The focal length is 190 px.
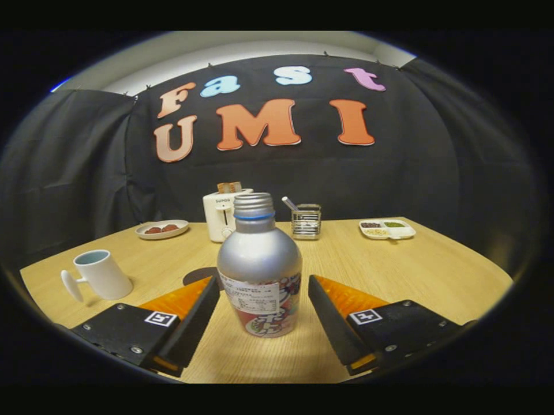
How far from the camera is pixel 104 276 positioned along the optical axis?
0.606ft

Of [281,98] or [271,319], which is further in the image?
[281,98]

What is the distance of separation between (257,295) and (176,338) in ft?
0.28

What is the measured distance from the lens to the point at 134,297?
0.22m

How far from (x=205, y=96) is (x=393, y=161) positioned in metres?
1.03

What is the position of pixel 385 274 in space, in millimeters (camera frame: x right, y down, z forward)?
(213, 144, 300)

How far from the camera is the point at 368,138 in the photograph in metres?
0.77

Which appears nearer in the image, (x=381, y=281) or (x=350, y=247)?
(x=381, y=281)

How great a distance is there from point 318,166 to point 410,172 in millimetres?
496

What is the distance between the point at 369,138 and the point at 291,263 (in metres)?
0.87

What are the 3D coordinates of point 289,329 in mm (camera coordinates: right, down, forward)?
(20, 162, 176)

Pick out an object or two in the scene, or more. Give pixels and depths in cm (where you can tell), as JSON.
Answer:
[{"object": "cup", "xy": [101, 276]}, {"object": "white toaster", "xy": [221, 216], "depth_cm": 52.0}, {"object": "plate", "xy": [163, 230]}, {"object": "small wire holder", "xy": [306, 221]}, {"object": "table", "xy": [402, 271], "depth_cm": 29.5}, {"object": "dark round coaster", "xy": [199, 274], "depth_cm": 34.0}]

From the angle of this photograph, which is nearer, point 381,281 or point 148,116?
point 381,281

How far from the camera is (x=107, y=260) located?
20.6 centimetres

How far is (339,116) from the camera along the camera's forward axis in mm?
760

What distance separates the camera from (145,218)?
872 millimetres

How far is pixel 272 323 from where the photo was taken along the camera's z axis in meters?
0.16

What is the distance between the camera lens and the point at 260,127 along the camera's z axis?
2.656 feet
